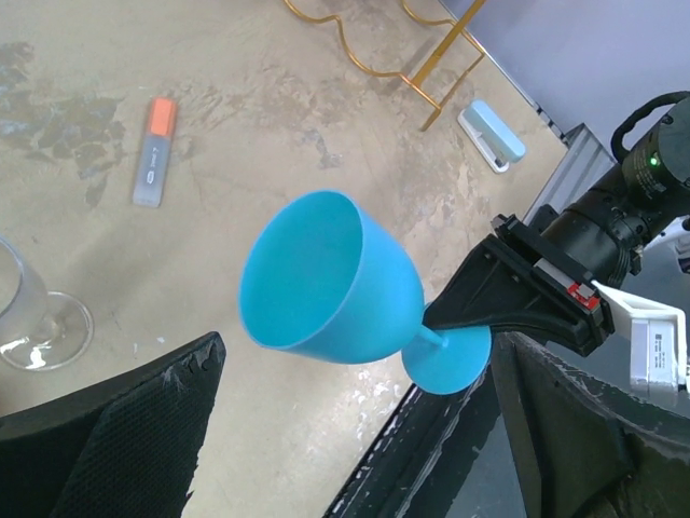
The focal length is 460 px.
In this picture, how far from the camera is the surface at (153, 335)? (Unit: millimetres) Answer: 448 millimetres
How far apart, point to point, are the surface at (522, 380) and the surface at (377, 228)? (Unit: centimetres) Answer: 11.8 centimetres
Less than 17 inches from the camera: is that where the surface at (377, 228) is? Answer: yes
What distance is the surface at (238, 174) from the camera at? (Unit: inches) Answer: 20.4 inches
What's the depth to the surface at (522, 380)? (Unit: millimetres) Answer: 132 millimetres
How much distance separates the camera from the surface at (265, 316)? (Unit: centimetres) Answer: 24.9 centimetres
